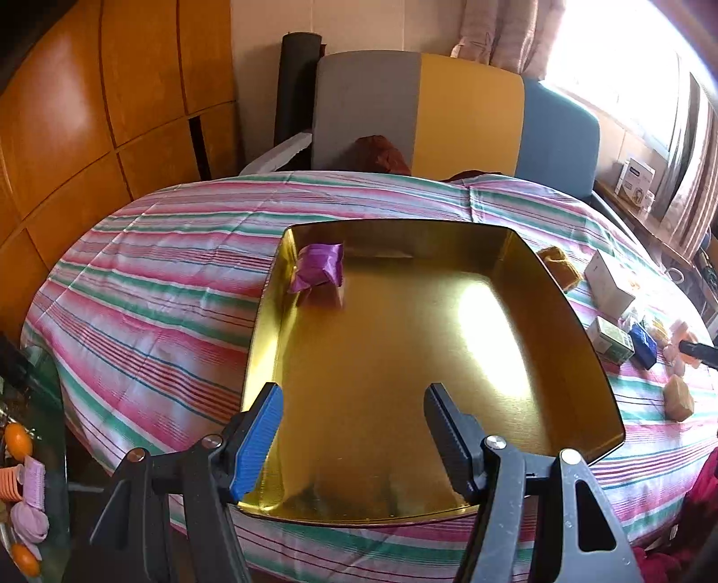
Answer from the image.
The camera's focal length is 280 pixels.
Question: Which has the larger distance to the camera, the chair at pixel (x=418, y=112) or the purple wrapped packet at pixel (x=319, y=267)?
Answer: My answer is the chair.

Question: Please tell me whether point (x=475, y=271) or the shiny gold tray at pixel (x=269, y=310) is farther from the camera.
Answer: Point (x=475, y=271) is the farther one.

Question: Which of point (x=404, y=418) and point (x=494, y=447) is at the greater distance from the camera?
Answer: Point (x=404, y=418), by depth.

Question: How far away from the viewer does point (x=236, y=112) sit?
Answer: The depth is 1037 millimeters.

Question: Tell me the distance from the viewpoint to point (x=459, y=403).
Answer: Around 211 millimeters.

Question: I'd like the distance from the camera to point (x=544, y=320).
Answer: It's 245 millimeters away.

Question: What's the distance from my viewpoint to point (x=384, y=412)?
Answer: About 208 millimeters from the camera.

